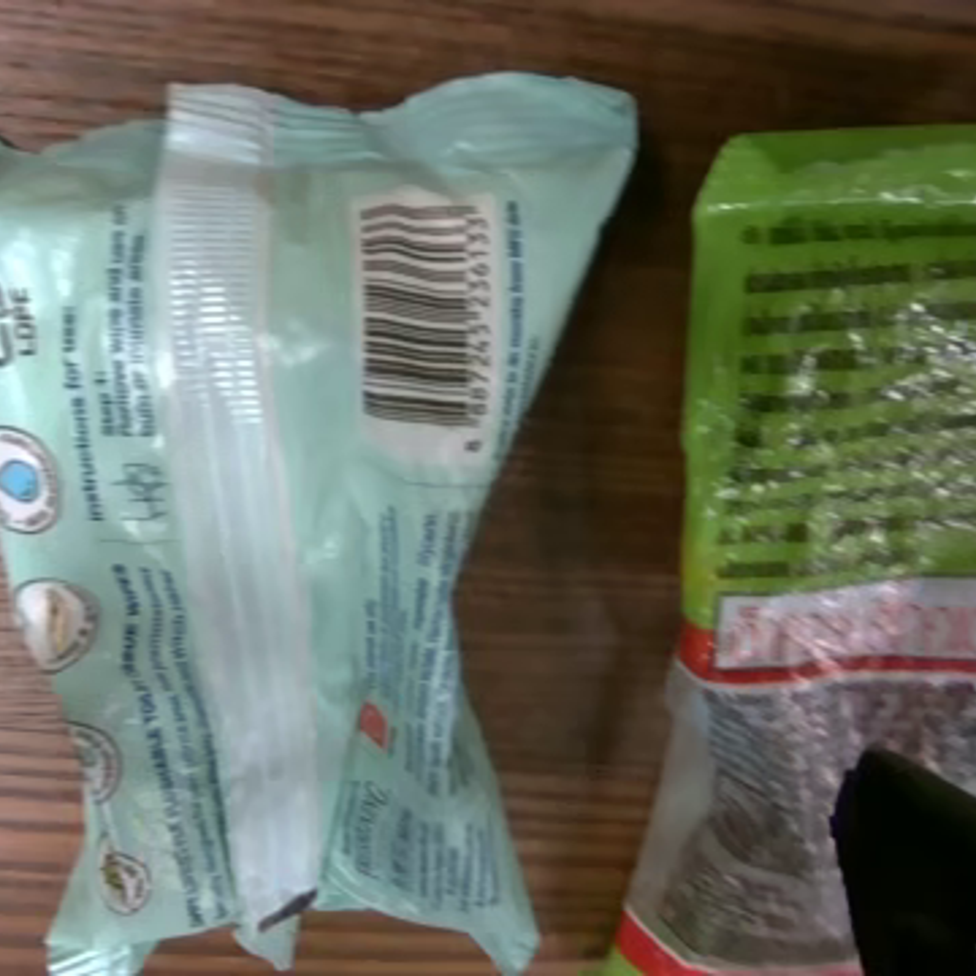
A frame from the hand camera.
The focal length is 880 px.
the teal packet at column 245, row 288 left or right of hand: left
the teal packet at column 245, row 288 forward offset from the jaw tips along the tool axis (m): 0.014
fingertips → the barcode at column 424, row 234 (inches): 2.3
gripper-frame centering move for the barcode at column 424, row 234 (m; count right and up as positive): [0.003, 0.057]
